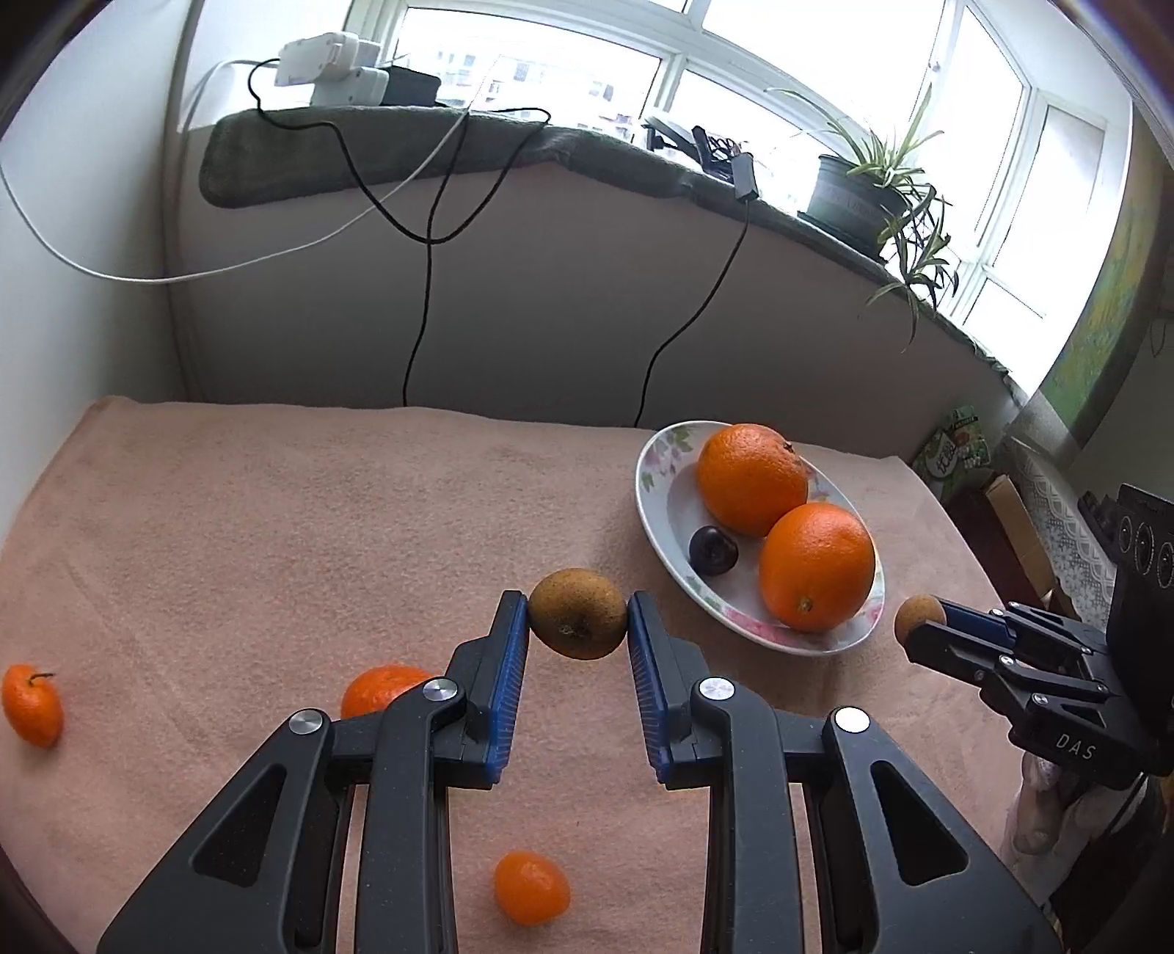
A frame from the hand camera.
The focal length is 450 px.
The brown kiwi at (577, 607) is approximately 25 mm in width.
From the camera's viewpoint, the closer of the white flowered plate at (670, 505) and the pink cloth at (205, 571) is the pink cloth.
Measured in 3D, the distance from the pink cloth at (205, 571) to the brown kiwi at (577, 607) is 182 mm.
